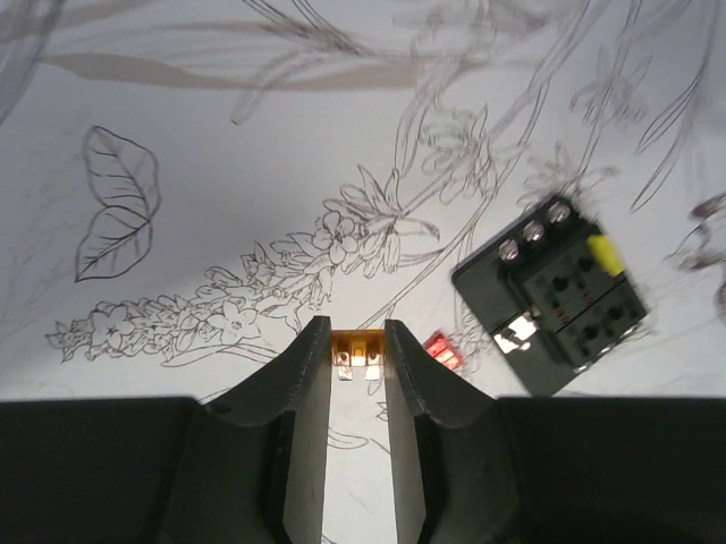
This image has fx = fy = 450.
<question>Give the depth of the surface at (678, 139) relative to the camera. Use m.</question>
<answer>0.224</answer>
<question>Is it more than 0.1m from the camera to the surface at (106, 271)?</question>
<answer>yes</answer>
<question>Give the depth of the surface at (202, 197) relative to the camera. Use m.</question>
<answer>0.194</answer>
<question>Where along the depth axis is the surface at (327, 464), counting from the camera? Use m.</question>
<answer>0.225</answer>
